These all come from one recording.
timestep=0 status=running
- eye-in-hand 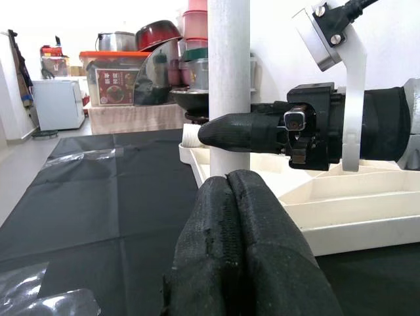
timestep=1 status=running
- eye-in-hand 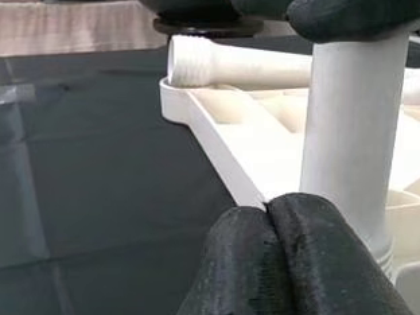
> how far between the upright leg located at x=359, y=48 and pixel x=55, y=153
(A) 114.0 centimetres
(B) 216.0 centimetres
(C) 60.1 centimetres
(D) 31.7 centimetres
(D)
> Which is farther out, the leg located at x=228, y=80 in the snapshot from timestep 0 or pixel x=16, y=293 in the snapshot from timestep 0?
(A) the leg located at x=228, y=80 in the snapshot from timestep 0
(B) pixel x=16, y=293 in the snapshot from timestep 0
(B)
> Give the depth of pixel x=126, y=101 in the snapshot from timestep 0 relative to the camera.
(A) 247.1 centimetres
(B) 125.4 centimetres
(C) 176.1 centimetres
(B)
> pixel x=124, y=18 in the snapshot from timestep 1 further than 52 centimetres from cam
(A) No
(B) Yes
(B)
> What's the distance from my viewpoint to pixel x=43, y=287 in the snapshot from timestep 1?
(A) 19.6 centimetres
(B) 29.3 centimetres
(B)
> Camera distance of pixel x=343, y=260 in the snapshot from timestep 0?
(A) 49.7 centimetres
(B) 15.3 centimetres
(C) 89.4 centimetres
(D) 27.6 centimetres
(D)
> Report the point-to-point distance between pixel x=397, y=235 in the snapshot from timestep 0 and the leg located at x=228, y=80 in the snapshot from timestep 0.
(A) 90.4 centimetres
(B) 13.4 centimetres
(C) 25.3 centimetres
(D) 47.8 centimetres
(C)
